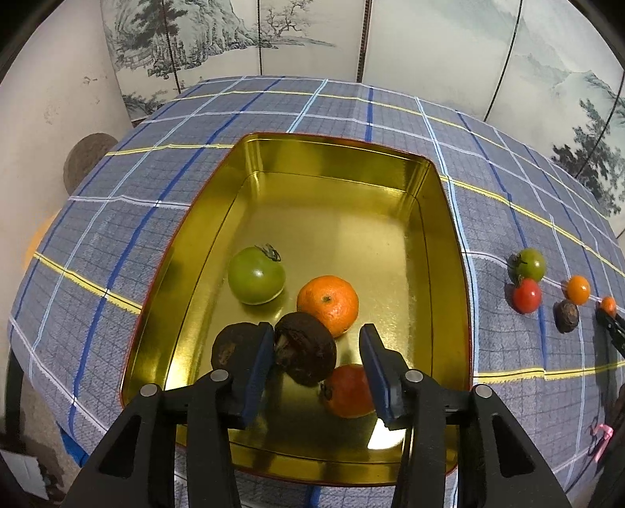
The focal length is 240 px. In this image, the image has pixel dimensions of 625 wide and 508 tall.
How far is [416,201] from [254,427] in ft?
0.769

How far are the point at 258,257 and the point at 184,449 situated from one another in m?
0.139

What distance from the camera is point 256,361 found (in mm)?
80

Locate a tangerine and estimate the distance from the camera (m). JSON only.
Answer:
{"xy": [328, 304], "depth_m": 0.134}

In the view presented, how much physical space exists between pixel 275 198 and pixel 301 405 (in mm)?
170

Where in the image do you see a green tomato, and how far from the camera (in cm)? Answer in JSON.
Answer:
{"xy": [257, 275], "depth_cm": 14.2}

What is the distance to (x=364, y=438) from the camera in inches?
4.48

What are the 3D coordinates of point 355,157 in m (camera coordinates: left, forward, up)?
(-0.039, 0.208, 0.089)

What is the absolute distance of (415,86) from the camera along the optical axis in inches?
25.48

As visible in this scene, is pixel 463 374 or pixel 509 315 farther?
pixel 509 315

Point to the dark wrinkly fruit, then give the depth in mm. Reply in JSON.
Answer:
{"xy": [305, 348], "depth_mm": 114}

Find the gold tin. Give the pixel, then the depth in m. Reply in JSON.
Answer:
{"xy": [445, 219], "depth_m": 0.157}

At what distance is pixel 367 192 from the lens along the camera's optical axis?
227 mm

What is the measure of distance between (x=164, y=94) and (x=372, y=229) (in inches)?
57.81

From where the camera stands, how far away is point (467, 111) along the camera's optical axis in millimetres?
648

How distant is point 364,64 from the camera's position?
2.072 feet

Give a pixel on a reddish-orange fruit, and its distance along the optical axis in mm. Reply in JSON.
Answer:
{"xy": [348, 392], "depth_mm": 109}

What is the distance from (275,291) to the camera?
0.149 metres

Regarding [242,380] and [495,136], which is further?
[495,136]

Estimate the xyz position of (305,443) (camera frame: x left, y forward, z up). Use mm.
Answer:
(5, 112, -112)

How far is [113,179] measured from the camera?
25.2cm
